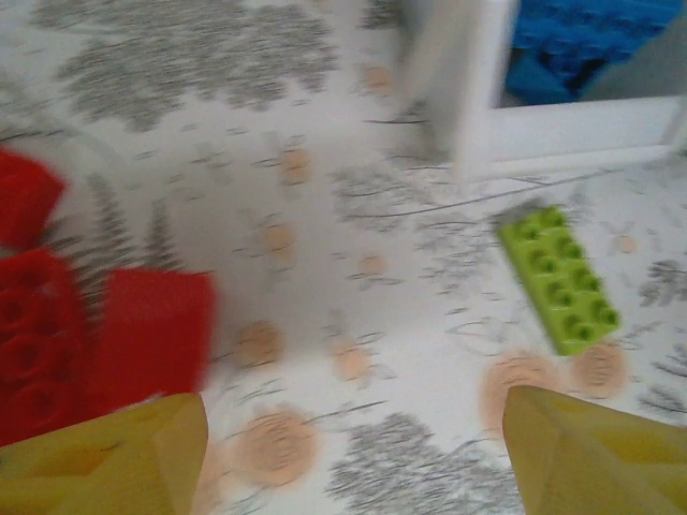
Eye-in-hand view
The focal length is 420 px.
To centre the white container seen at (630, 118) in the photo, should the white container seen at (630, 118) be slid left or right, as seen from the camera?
left

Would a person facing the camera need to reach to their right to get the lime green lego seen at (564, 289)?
no

